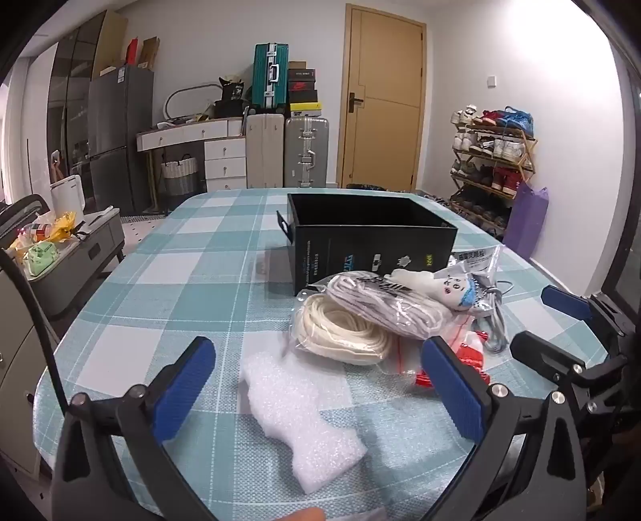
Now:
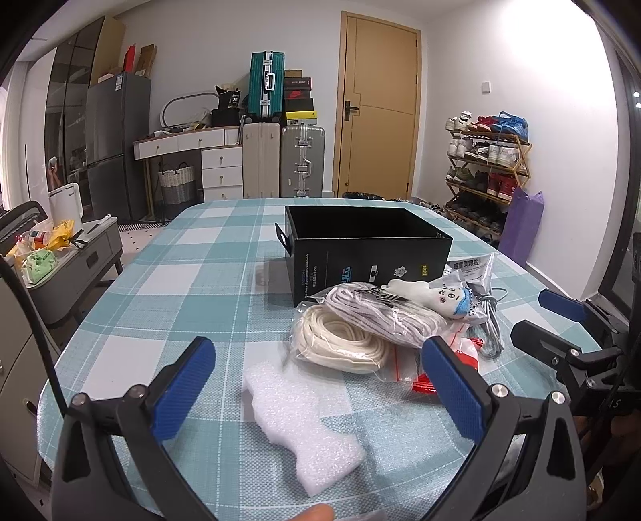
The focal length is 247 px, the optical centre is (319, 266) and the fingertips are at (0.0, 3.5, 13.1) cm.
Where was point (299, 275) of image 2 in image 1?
[300, 263]
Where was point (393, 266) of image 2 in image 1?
[397, 256]
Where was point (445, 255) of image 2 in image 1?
[450, 246]
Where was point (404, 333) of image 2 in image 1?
[408, 323]
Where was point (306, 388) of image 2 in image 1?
[305, 380]
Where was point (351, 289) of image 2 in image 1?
[353, 278]
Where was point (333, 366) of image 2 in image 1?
[333, 357]
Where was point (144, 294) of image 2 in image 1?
[143, 283]
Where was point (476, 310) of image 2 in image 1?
[481, 302]
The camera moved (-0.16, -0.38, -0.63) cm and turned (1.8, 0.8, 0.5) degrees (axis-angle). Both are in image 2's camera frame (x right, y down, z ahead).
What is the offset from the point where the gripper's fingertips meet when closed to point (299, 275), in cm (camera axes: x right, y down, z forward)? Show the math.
In image 1: (300, 263)
Lens distortion: small
Without the rotation = (300, 263) rotated by (-1.8, -0.8, -0.5) degrees = (297, 271)
Disparity in y = 271 - 275 = -4 px, too small to triangulate
Depth by eye ≈ 22.8 cm
Right of the camera = (x - centre x) × depth / focal length = (299 - 319) × 22.8 / 247 = -1.8 cm
Down from the camera = (y - centre y) × depth / focal length = (275 - 266) × 22.8 / 247 = 0.8 cm
From the fingertips = (right, down, depth) - fingertips = (-1.8, 0.8, 22.8) - (0.0, 3.5, 13.1) = (-1.8, -2.7, 9.7) cm
If I closed now, would that point be between the fingertips? no
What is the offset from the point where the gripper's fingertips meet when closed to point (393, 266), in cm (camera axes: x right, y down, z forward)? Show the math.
In image 1: (397, 256)
Lens distortion: small
Without the rotation = (397, 256) rotated by (-1.8, -0.8, -0.5) degrees = (393, 263)
Disparity in y = 263 - 266 = -3 px, too small to triangulate
Depth by eye ≈ 24.6 cm
Right of the camera ≈ 7.6 cm
Down from the camera ≈ 0.0 cm
From the fingertips = (right, down, depth) - fingertips = (7.6, 0.0, 24.6) - (0.0, 3.5, 13.1) = (7.6, -3.5, 11.5) cm
If I closed now, would that point be between the fingertips? no
